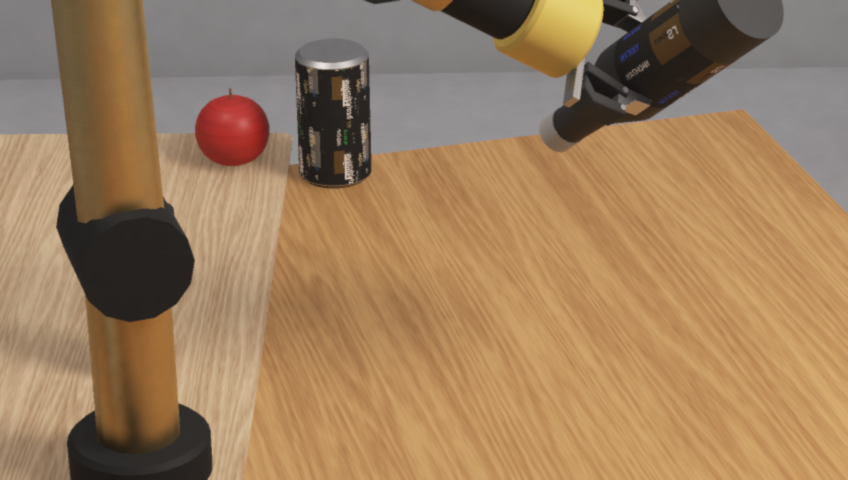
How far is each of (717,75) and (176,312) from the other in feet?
8.953

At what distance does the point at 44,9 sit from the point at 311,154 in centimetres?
245.7

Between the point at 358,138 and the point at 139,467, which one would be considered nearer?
the point at 139,467

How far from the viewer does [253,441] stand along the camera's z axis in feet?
5.686

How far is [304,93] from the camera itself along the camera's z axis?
6.844 feet

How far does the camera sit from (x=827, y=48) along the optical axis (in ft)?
14.818

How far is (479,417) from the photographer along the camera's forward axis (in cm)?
176.0

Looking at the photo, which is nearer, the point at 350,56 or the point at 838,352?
the point at 838,352

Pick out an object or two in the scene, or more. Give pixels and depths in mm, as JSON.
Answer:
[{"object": "can", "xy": [333, 113], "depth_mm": 2083}]

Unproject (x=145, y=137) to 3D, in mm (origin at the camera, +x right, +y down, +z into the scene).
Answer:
(-184, -68, 1554)

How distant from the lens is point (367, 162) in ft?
6.973

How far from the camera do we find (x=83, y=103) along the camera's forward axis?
5.025 feet

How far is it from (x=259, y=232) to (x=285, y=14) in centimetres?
247.0

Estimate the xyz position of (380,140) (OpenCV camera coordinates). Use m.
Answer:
(-0.079, -0.180, 4.249)

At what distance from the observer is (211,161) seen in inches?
85.52

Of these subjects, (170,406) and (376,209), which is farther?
(376,209)

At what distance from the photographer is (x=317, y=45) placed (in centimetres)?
210.3

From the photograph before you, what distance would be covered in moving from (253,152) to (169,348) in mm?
530
